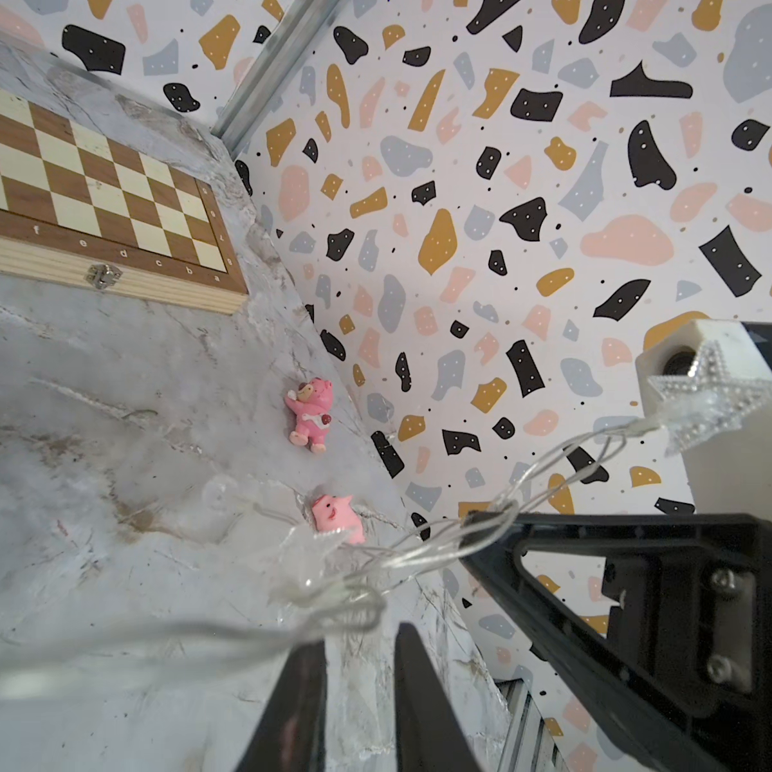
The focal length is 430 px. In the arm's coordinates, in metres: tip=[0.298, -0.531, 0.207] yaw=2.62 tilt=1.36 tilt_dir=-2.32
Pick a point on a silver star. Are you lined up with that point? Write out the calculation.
Silver star: at (716, 400)
Spot straight below the gripper: (47, 755)
Offset right in the image ≈ 0.078 m
Offset up in the image ≈ 0.070 m
Image right, in the arm's axes = (cos(yaw), sin(yaw)) = (cos(2.62), sin(2.62)) = (-0.867, 0.498)
Image up, in the arm's axes = (-sin(yaw), cos(yaw)) = (-0.498, -0.867)
Move = offset right * image right + offset up * image up = 0.078 * (-0.867, 0.498) + 0.070 * (-0.498, -0.867) = (-0.102, -0.022) m
Goal = tip + move = (0.298, -0.531) + (-0.102, -0.022) = (0.196, -0.553) m
Length of the move = sqrt((-0.102)^2 + (-0.022)^2) = 0.104 m
Lined up (within 0.02 m)? 0.104 >= 0.02, so no
